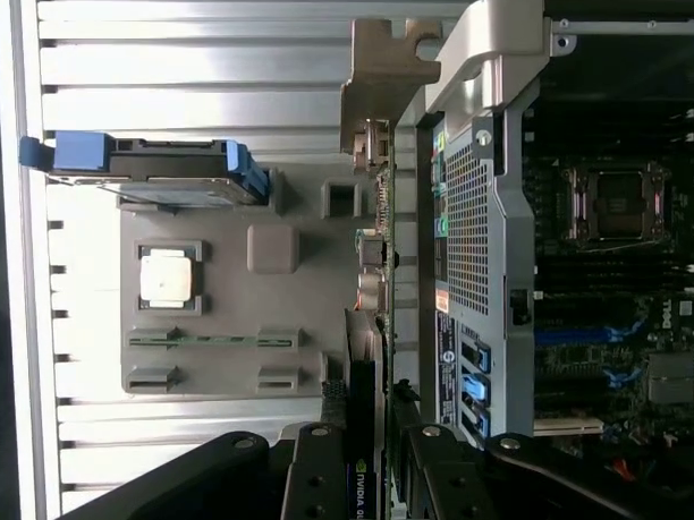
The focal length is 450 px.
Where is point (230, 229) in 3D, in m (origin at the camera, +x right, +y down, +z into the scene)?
(-0.103, -0.027, 0.395)

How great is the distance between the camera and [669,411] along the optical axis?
0.407 m

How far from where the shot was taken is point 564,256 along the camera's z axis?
0.396m

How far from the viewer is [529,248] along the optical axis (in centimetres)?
24.3

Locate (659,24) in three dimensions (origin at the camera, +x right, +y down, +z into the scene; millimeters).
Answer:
(172, -130, 244)

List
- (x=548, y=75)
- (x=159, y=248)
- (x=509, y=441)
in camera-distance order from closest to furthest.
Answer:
(x=509, y=441) → (x=548, y=75) → (x=159, y=248)

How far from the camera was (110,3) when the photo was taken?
39.4 centimetres

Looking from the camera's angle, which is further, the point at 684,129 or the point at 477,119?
the point at 684,129

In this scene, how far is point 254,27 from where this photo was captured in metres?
0.399

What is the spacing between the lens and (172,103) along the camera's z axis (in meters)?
0.398

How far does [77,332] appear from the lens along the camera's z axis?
400 mm

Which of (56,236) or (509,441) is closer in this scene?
(509,441)

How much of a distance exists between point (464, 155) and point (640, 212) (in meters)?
0.203

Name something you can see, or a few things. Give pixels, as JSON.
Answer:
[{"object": "gpu", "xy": [363, 484]}]

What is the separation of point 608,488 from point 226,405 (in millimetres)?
371

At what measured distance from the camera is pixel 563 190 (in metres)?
0.395

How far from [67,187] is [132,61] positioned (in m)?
0.127

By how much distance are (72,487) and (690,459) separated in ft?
1.801
